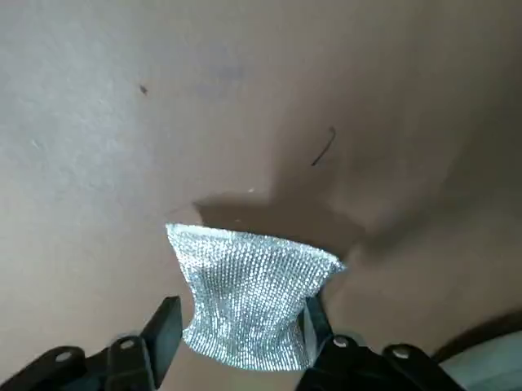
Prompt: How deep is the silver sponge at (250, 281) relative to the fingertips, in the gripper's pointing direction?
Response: 1.2 cm

